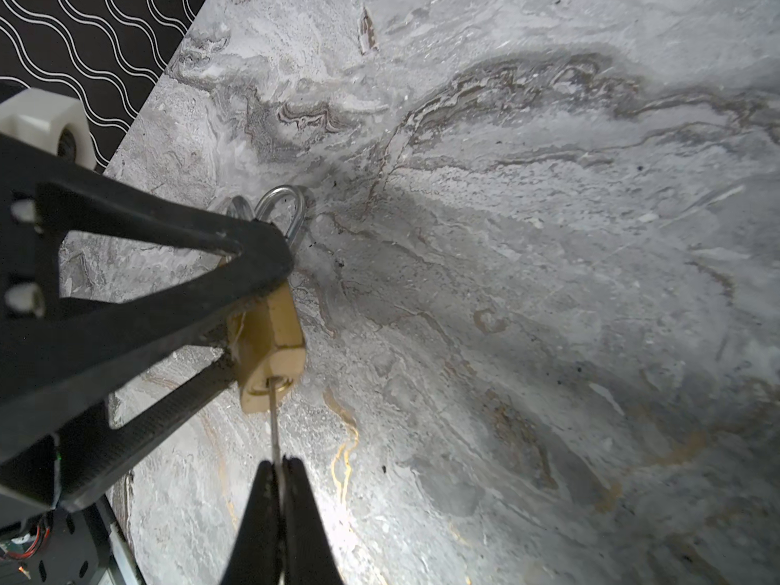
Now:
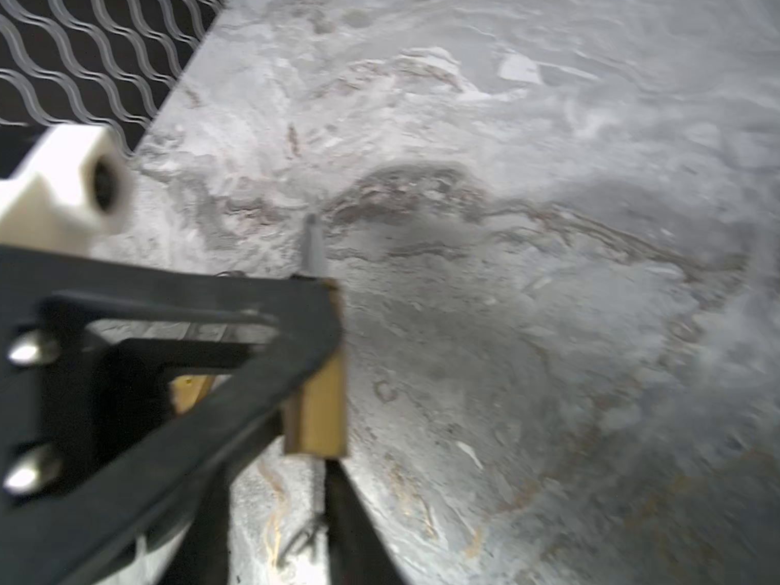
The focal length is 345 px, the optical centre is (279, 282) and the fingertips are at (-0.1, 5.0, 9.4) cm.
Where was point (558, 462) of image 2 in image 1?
[739, 412]
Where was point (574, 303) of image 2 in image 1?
out of view
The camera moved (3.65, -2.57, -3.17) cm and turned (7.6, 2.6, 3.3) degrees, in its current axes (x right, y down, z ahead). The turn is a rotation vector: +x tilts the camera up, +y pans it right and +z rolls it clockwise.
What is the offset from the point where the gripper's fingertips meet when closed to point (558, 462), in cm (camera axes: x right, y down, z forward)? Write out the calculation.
Same point in image 1: (739, 412)
Lens distortion: small
With the camera's turn undone = (739, 412) rotated by (-7.6, -2.6, -3.3) degrees = (729, 431)
Parallax in x = 729 - 558 = 171 px
Pixels from centre = 729 - 279 = 450 px
Depth = (focal length × move right - pixels from centre × move ahead) / parallax = (345 × 3.65 - 450 × (-3.17)) / 171 = (1259.25 - (-1426.5)) / 171 = 2685.75 / 171 = 15.7 cm
Right of the camera ≈ 12.8 cm
Down from the camera ≈ 7.7 cm
From the fingertips = (right, down, depth) - fingertips = (12.8, 7.7, 15.7) - (-0.1, 5.0, 9.4) = (12.9, 2.7, 6.3) cm
Between the fingers? no
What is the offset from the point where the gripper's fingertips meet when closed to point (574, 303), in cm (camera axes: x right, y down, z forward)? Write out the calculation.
Same point in image 1: out of view, so can't triangulate
Depth by eye ≈ 17.8 cm
Right of the camera = (x - centre x) × depth / focal length = (574 - 279) × 17.8 / 345 = 15.2 cm
Down from the camera = (y - centre y) × depth / focal length = (303 - 282) × 17.8 / 345 = 1.1 cm
From the fingertips = (right, down, depth) - fingertips = (15.2, 1.1, 17.8) - (-0.1, 5.0, 9.4) = (15.3, -3.9, 8.4) cm
Between the fingers? no
